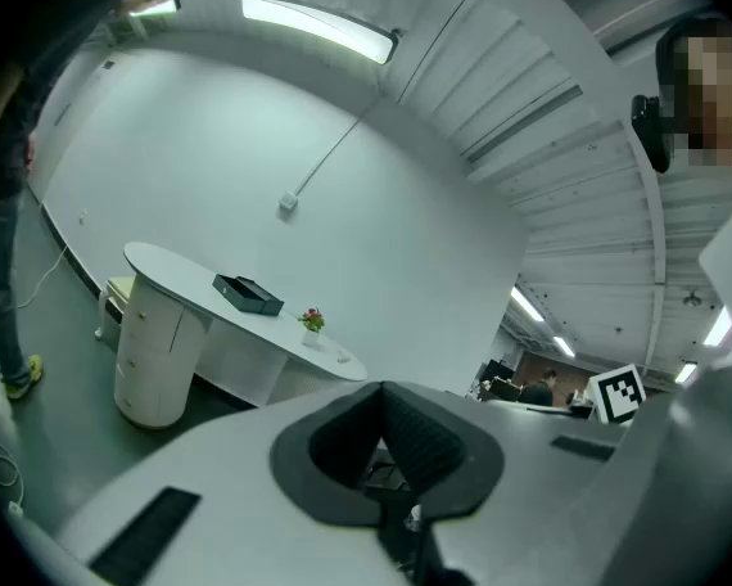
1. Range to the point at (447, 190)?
Estimated at 1.35 metres.
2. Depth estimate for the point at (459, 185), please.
Estimated at 1.38 metres.
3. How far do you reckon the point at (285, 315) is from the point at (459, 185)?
Looks like 1.62 metres.
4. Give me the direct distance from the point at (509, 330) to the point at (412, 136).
That's roughly 4.50 metres.
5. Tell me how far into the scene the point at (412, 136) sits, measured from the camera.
Roughly 1.26 metres.
